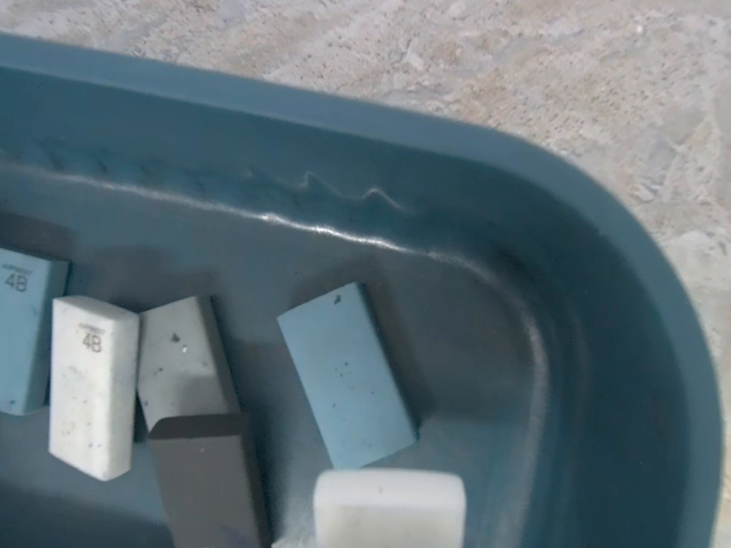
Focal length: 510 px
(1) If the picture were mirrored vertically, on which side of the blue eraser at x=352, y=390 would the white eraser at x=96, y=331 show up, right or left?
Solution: Left.
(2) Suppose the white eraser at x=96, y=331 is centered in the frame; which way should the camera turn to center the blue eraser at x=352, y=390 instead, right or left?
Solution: Right.
